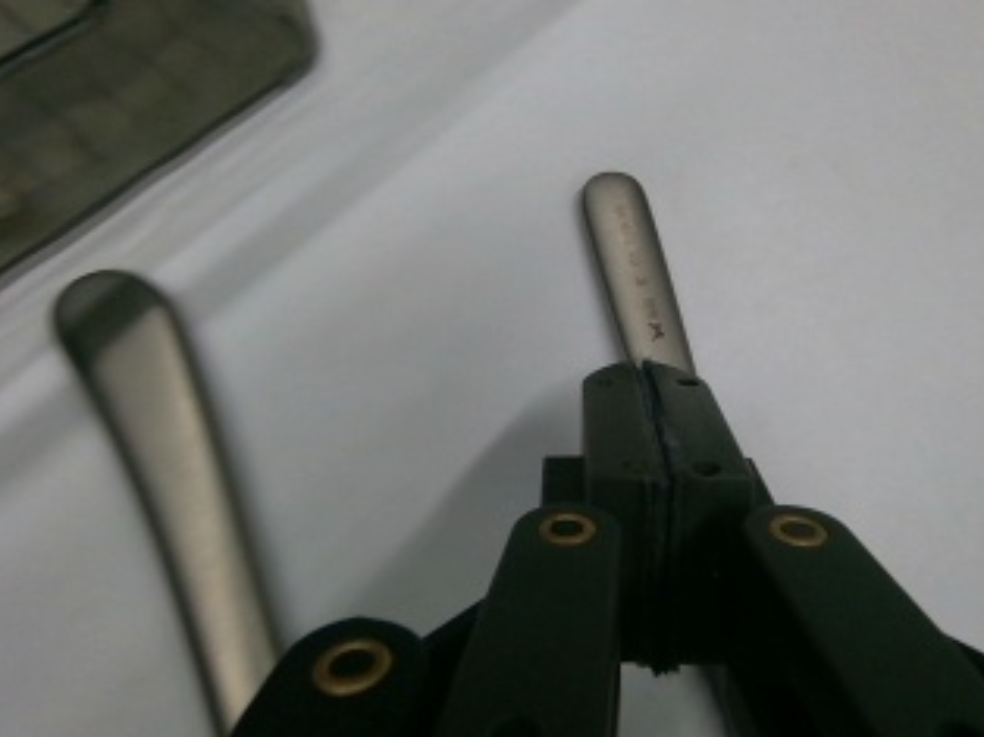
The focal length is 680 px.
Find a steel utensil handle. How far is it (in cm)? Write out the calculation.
Pixel: (634, 261)
Edges: (606, 285), (666, 268)
Size in the image = √((666 − 606)² + (285 − 268)²) = 62 px
Physical size ≈ 1.2 cm
Depth = focal length × physical size ÷ size in the image = 680 × 1.2 ÷ 62 = 13.2 cm
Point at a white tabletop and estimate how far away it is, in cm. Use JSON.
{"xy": [935, 236], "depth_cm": 14.0}
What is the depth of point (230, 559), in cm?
10.3
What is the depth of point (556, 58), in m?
0.152
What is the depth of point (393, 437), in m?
0.117
